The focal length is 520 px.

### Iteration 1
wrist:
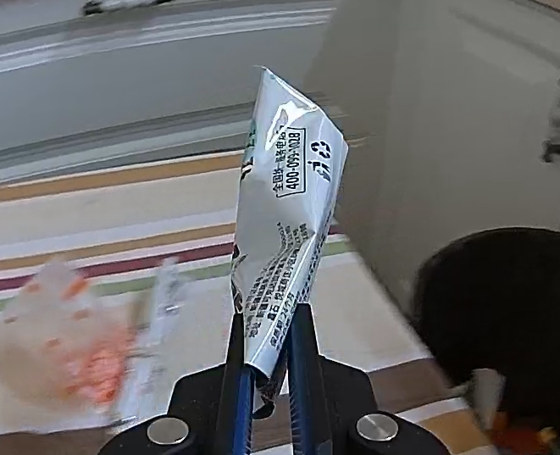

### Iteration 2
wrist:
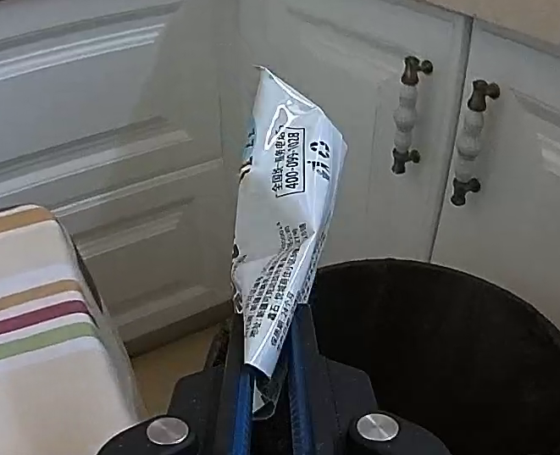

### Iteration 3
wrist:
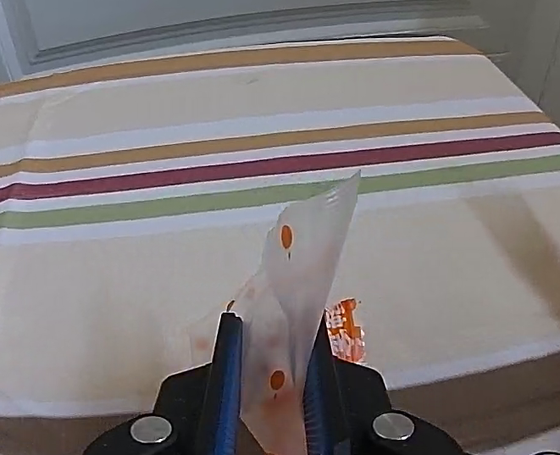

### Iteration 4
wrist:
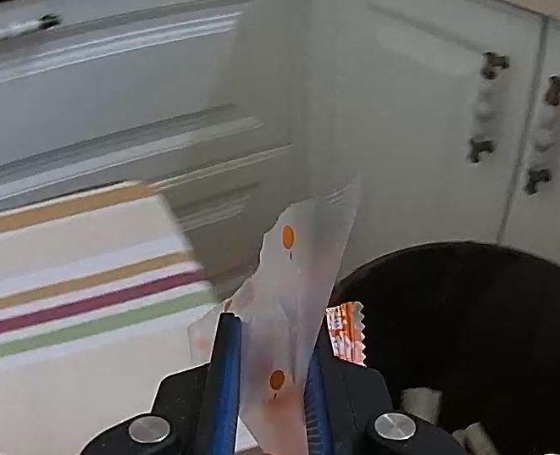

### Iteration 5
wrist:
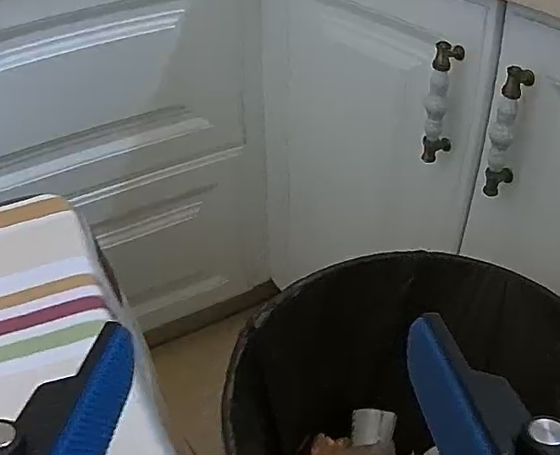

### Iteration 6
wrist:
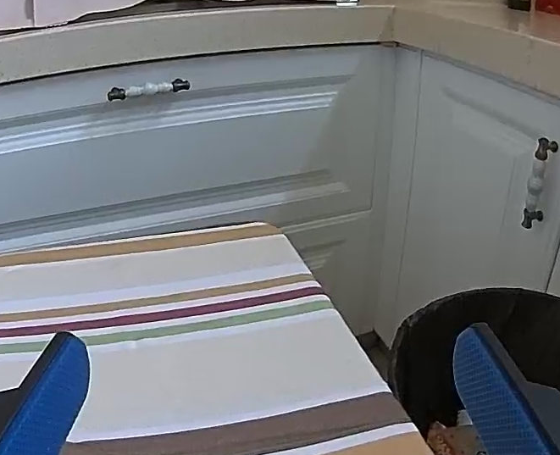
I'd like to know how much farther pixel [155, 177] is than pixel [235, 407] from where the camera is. Something like 19 inches.
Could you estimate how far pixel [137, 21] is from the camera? Its depth is about 26 inches.
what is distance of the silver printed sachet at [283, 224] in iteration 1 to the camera Somewhere near 5 inches.
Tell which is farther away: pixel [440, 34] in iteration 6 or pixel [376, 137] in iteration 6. Pixel [376, 137] in iteration 6 is more distant.
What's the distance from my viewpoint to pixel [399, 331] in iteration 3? That's 7 inches.
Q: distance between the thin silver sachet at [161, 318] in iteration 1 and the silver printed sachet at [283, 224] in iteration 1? Around 6 inches.
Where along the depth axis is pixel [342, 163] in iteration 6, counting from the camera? It's about 35 inches away.
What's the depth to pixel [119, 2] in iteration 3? I'd estimate 22 inches.
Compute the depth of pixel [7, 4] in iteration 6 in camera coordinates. The camera is 28 inches from pixel [7, 4] in iteration 6.
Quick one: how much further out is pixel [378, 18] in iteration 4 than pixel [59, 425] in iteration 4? Approximately 15 inches.
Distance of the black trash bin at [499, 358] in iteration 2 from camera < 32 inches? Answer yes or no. yes
